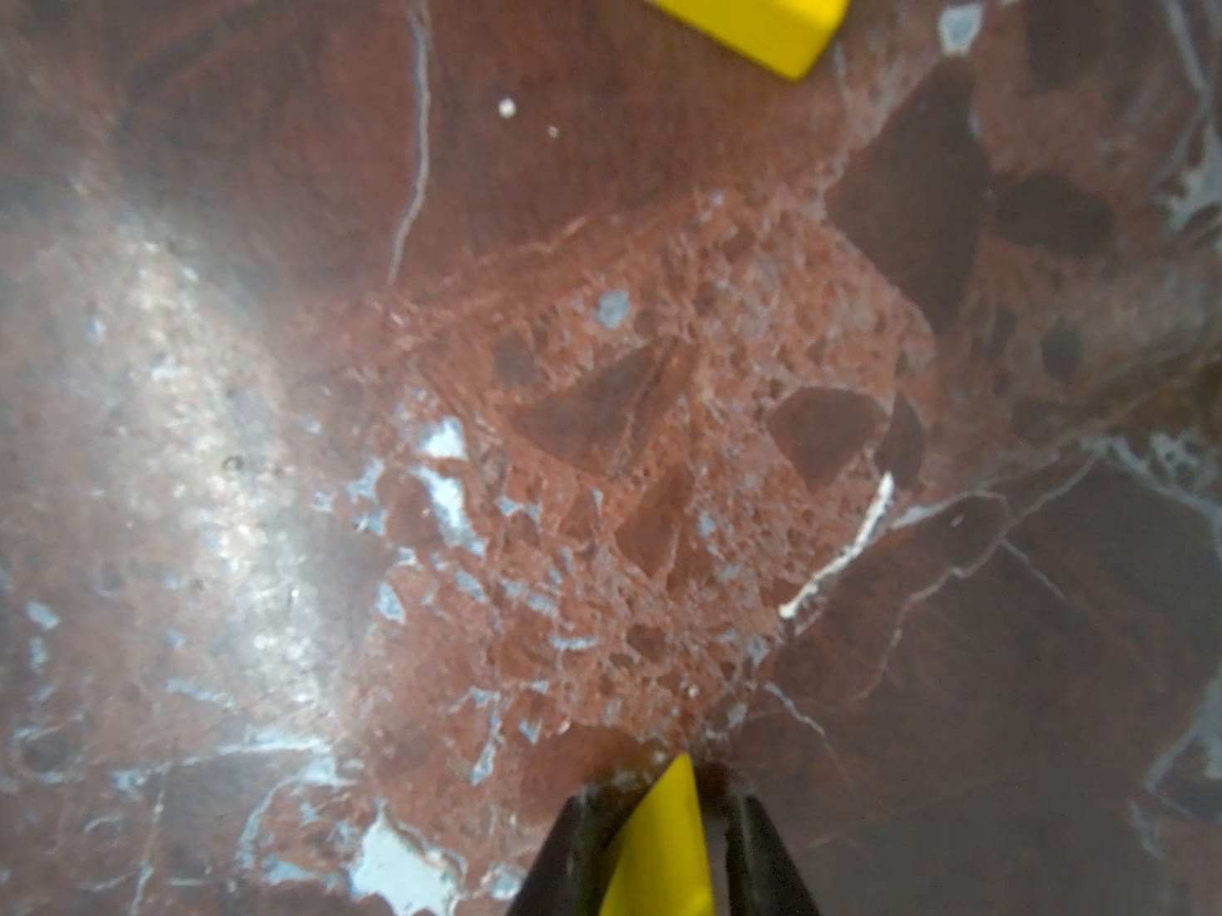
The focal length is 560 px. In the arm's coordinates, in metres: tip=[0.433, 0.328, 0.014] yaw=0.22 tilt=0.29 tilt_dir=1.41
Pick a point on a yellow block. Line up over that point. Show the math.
Yellow block: at (779, 32)
Spot straight below the gripper: (664, 815)
Gap right in the picture ≈ 0.012 m
Gap up in the picture ≈ 0.107 m
Picture right, in the arm's axes = (cos(yaw), sin(yaw)) = (cos(0.22), sin(0.22)) = (0.976, 0.218)
Picture up, in the arm's axes = (-sin(yaw), cos(yaw)) = (-0.218, 0.976)
Move = gap right × picture right + gap up × picture up = 0.012 × (0.976, 0.218) + 0.107 × (-0.218, 0.976) = (-0.012, 0.107) m
Goal = tip + move = (0.433, 0.328) + (-0.012, 0.107) = (0.421, 0.435) m
Length of the move = √((-0.012)² + 0.107²) = 0.108 m
Lined up already (within 0.02 m)? 0.108 ≥ 0.02, so no
